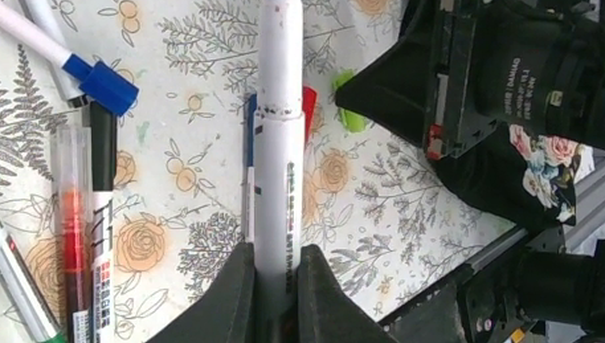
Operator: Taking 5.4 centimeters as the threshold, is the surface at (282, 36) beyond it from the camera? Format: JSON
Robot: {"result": true}
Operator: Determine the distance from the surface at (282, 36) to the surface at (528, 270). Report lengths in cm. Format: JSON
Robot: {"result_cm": 47.7}
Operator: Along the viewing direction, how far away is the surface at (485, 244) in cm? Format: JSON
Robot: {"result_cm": 51.4}
